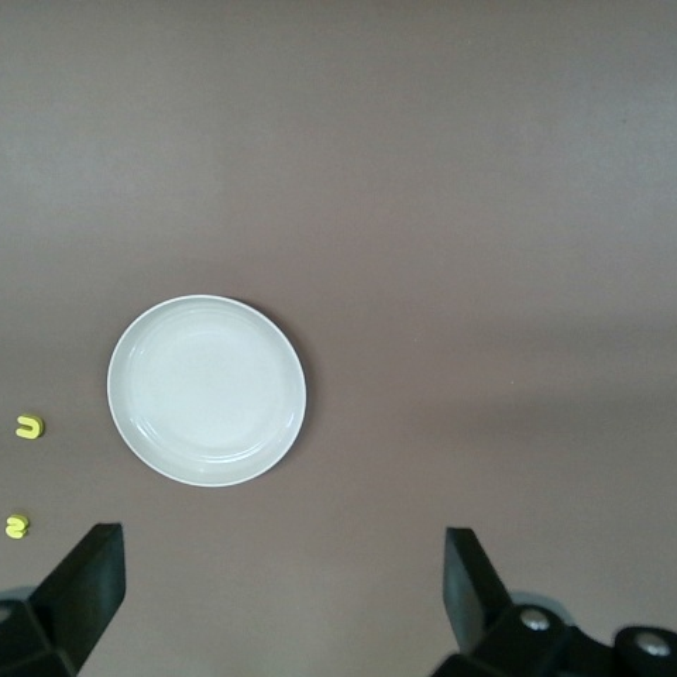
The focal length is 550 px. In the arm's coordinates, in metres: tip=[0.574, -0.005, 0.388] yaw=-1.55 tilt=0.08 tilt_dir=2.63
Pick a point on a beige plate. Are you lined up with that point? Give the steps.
Beige plate: pixel (206, 391)
Where the gripper would land: (325, 329)
Offset right in the image ≈ -0.123 m
Offset up in the image ≈ -0.063 m
Image right, in the arm's axes = (cos(yaw), sin(yaw)) = (cos(-1.55), sin(-1.55)) = (0.021, -1.000)
Image up, in the arm's axes = (-sin(yaw), cos(yaw)) = (1.000, 0.021)
Move = offset right × image right + offset up × image up = -0.123 × (0.021, -1.000) + (-0.063) × (1.000, 0.021) = (-0.066, 0.122) m
New position = tip + move = (0.574, -0.005) + (-0.066, 0.122) = (0.508, 0.117) m
Length of the move = √((-0.066)² + 0.122²) = 0.139 m
Lined up (within 0.02 m)? 0.139 ≥ 0.02, so no
